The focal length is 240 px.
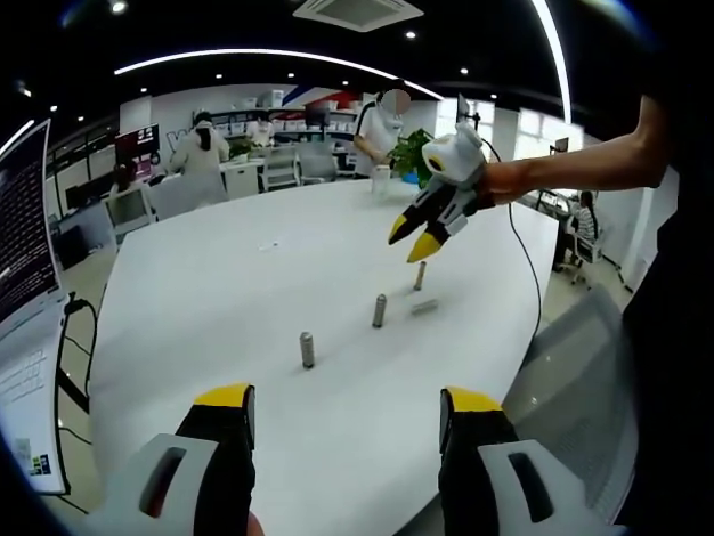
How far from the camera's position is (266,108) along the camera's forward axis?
15.014ft

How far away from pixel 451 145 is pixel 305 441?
385 millimetres

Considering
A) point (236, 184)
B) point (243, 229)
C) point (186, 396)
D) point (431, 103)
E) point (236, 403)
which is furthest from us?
point (431, 103)

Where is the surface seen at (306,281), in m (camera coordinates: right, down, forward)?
(-0.099, 0.025, 0.463)

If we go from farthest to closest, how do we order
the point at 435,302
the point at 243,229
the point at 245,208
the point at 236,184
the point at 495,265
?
the point at 236,184 → the point at 245,208 → the point at 243,229 → the point at 495,265 → the point at 435,302

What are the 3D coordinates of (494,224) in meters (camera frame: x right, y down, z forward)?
(0.608, -0.200, 0.935)

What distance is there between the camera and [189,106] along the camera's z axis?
3564 millimetres

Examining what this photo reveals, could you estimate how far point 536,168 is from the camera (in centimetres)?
25.9

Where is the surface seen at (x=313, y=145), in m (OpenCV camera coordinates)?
(-0.472, -1.348, 2.377)

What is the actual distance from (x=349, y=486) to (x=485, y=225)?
38.88 inches

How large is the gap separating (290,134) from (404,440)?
6.288 metres

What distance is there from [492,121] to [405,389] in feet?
21.255

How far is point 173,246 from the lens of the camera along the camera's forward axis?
57.6cm

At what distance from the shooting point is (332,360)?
0.304 m

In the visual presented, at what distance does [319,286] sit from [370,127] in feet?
4.927

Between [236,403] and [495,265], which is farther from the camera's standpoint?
[495,265]

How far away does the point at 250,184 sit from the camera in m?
2.675

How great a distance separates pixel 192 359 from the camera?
27.1 cm

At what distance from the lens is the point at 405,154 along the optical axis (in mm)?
845

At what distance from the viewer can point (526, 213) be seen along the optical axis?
4.263 ft

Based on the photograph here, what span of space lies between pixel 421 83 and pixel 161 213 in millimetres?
6306

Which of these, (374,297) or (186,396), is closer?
(186,396)
